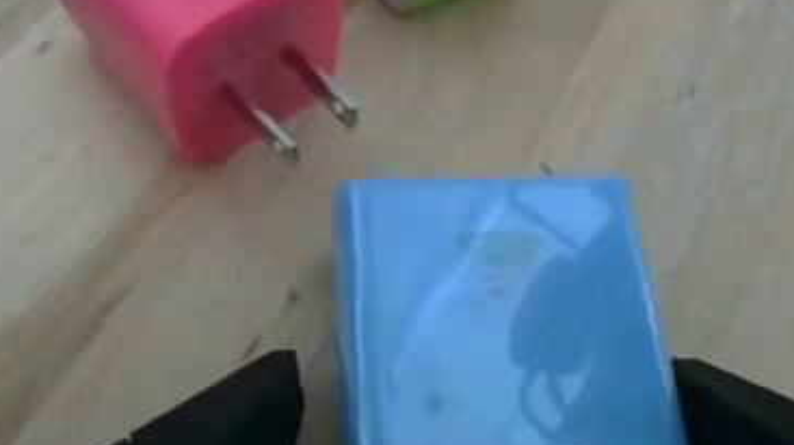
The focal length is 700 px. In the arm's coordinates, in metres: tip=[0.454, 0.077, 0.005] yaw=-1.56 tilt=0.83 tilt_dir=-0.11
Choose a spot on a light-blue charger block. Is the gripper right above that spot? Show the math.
Light-blue charger block: pixel (498, 344)
Going straight down, the gripper lands at: (471, 379)
Gap right in the image ≈ -0.002 m
Gap up in the image ≈ -0.002 m
Image right, in the arm's axes = (cos(yaw), sin(yaw)) = (cos(-1.56), sin(-1.56)) = (0.011, -1.000)
Image up, in the arm's axes = (-sin(yaw), cos(yaw)) = (1.000, 0.011)
Move = gap right · image right + gap up · image up = -0.002 · (0.011, -1.000) + (-0.002) · (1.000, 0.011) = (-0.002, 0.002) m
Goal = tip + move = (0.454, 0.077) + (-0.002, 0.002) = (0.452, 0.079) m
Distance to move = √((-0.002)² + 0.002²) = 0.003 m
Lined up (within 0.02 m)? 0.003 < 0.02, so yes
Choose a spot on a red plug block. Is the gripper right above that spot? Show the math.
Red plug block: pixel (195, 9)
Going straight down, the gripper lands at: (471, 379)
Gap right in the image ≈ -0.045 m
Gap up in the image ≈ 0.043 m
Image right, in the arm's axes = (cos(yaw), sin(yaw)) = (cos(-1.56), sin(-1.56)) = (0.011, -1.000)
Image up, in the arm's axes = (-sin(yaw), cos(yaw)) = (1.000, 0.011)
Move = gap right · image right + gap up · image up = -0.045 · (0.011, -1.000) + 0.043 · (1.000, 0.011) = (0.043, 0.045) m
Goal = tip + move = (0.454, 0.077) + (0.043, 0.045) = (0.497, 0.122) m
Distance to move = √(0.043² + 0.045²) = 0.062 m
Lined up (within 0.02 m)? 0.062 ≥ 0.02, so no
